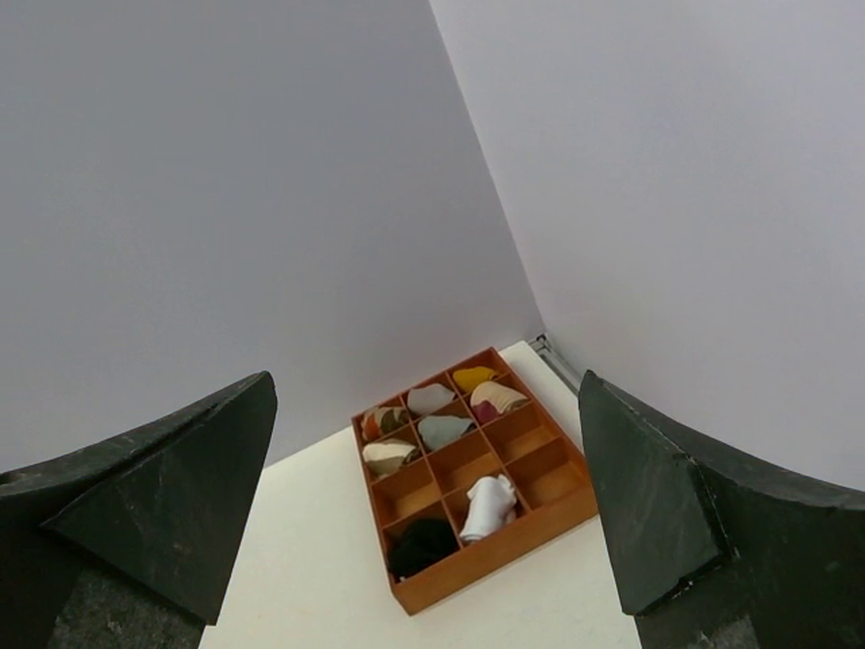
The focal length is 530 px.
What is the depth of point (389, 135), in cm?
75.5
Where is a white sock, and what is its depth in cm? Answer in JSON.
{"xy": [491, 510], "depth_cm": 60.4}
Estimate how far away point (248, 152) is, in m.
0.715
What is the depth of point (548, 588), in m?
0.551
